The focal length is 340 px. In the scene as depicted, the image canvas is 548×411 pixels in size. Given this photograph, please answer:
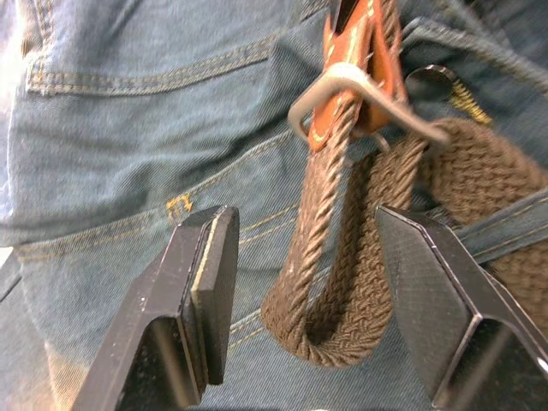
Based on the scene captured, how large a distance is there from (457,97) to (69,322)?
0.736ft

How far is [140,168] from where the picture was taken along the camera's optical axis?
0.193 metres

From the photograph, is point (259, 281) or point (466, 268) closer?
point (466, 268)

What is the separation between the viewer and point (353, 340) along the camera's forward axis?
0.341ft

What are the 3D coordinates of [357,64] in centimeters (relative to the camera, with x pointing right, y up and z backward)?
(2.4, 3.9, -9.6)

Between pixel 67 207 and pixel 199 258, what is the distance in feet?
0.513

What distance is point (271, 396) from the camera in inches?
6.54

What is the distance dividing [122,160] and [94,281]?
0.237 ft

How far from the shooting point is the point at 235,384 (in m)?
0.173

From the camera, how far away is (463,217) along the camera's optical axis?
0.106 m

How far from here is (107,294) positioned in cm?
19.5

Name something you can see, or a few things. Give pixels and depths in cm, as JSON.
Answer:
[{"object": "buckle", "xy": [363, 91], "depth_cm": 9.6}]

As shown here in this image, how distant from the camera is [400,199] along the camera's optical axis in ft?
0.336

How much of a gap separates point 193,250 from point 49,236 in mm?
165

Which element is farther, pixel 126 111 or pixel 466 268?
pixel 126 111

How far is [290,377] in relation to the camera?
0.164m

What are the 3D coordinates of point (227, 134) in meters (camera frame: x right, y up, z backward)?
(-0.024, 0.036, -0.179)
